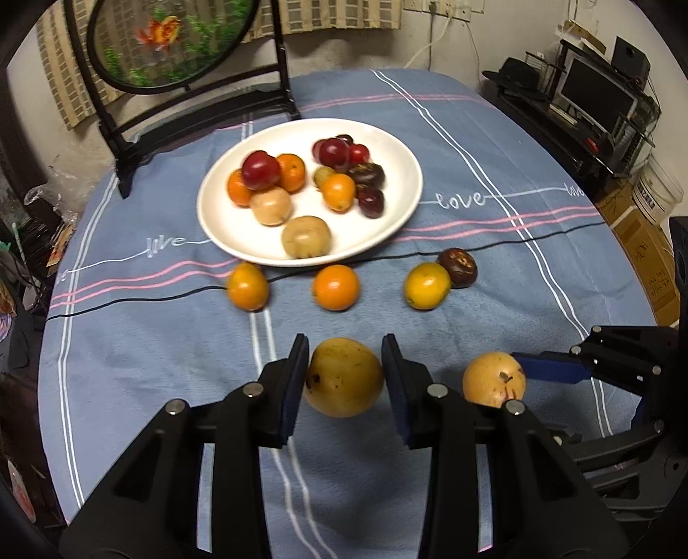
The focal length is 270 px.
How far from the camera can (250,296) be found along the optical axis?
211 mm

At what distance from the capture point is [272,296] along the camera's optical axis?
23.6 centimetres

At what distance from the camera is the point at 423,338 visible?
21.2cm

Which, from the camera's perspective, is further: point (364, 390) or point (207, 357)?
point (207, 357)

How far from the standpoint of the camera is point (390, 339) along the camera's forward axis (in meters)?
0.11

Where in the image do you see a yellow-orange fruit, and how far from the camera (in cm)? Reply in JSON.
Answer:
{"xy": [426, 285], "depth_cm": 20.3}

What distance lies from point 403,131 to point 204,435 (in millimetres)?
423

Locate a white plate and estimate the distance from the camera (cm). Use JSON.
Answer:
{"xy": [399, 214], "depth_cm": 24.7}

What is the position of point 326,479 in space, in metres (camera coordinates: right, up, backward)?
(-0.013, -0.154, -0.152)

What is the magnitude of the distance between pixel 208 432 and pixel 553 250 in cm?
36.0

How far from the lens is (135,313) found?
0.22 m

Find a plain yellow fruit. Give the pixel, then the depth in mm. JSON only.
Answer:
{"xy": [344, 376], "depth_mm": 103}

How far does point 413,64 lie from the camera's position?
0.86 m

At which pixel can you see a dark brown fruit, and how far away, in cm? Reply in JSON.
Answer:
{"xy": [458, 267], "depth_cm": 22.1}

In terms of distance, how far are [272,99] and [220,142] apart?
12.2 centimetres

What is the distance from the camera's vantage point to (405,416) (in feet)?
0.24

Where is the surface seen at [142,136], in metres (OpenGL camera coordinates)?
(-0.374, 0.254, -0.335)

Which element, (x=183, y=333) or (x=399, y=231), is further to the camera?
(x=399, y=231)

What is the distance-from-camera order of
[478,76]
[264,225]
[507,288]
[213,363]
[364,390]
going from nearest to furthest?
[364,390] → [213,363] → [507,288] → [264,225] → [478,76]

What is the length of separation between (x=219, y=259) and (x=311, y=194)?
0.414ft

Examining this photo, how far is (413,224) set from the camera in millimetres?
273

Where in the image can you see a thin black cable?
(537, 238)
